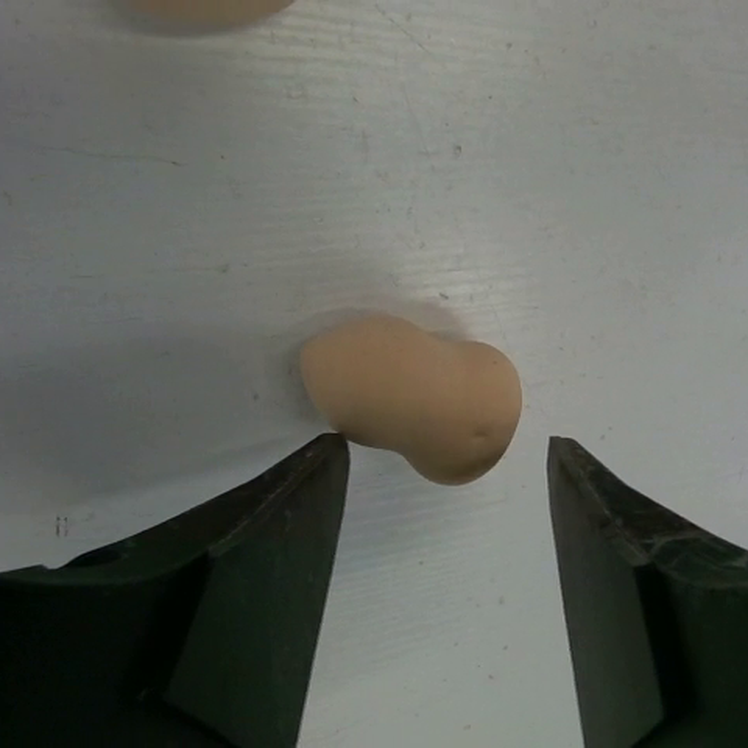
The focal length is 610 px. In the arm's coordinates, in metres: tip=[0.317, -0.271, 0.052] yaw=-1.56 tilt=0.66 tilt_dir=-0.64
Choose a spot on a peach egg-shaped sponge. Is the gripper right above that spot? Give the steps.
Peach egg-shaped sponge: at (413, 393)
Going straight down, the gripper lands at: (444, 448)
Error right in the image ≈ -0.008 m
Error up in the image ≈ 0.016 m
Image right, in the arm's axes = (cos(yaw), sin(yaw)) = (cos(-1.56), sin(-1.56)) = (0.011, -1.000)
Image up, in the arm's axes = (-sin(yaw), cos(yaw)) = (1.000, 0.011)
Move = error right · image right + error up · image up = -0.008 · (0.011, -1.000) + 0.016 · (1.000, 0.011) = (0.016, 0.008) m
Target = tip + move = (0.317, -0.271) + (0.016, 0.008) = (0.333, -0.263) m
Length of the move = √(0.016² + 0.008²) = 0.018 m
Lined up (within 0.02 m)? 0.018 < 0.02, so yes
